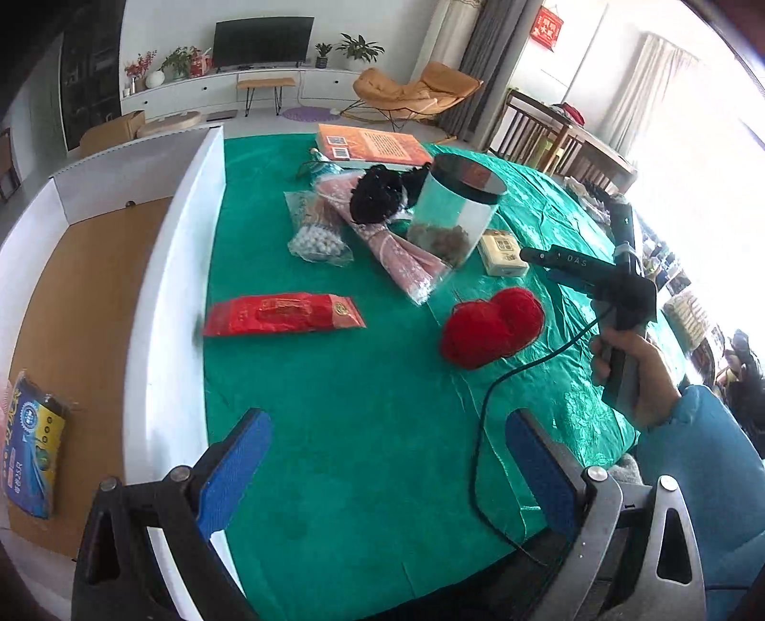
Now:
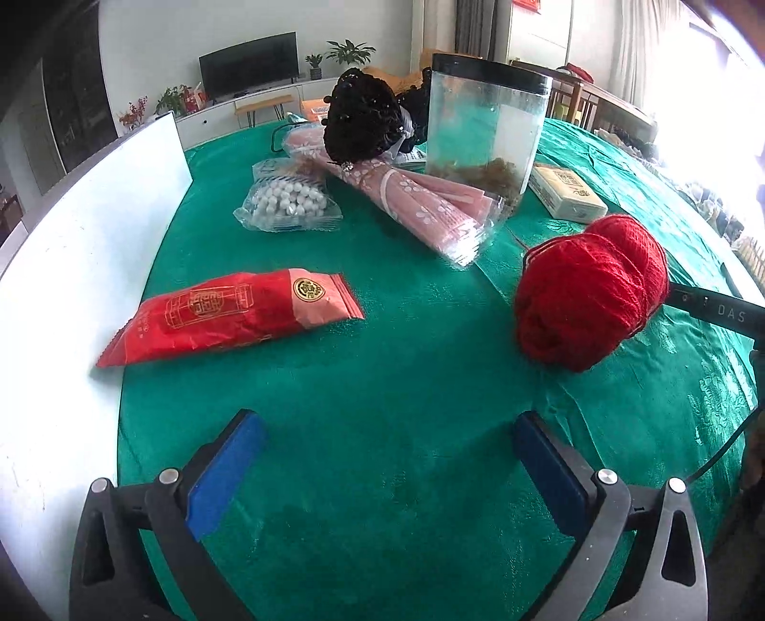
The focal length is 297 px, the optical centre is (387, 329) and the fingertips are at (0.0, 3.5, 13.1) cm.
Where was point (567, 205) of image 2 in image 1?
[497, 267]
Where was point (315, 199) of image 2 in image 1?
[337, 244]
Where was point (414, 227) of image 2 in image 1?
[396, 277]
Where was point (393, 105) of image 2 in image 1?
[398, 189]
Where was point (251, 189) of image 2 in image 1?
[295, 226]
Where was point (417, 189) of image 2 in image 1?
[402, 253]
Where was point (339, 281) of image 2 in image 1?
[351, 303]
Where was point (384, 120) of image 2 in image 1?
[392, 201]
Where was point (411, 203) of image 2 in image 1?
[397, 263]
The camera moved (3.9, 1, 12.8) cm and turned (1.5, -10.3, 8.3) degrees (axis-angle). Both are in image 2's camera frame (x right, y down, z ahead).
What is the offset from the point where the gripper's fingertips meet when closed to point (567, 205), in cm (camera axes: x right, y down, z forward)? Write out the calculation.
In image 1: (497, 267)
Lens distortion: too large to triangulate
Depth: about 19.7 cm
Right of the camera: about 15.0 cm
Down from the camera: about -10.4 cm
From the fingertips = (right, down, depth) - fingertips = (15.0, -10.4, 19.7) - (0.0, 3.5, 13.1) = (15.0, -13.9, 6.6) cm
Between the fingers? no
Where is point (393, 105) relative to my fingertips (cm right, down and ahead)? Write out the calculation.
In image 1: (398, 189)
Lens distortion: too large to triangulate
Depth: about 16.3 cm
Right of the camera: about 0.4 cm
Down from the camera: about -15.6 cm
From the fingertips = (right, down, depth) - fingertips = (0.4, -15.6, 16.3) - (0.0, 3.5, 13.1) = (0.4, -19.1, 3.2) cm
Between the fingers? no
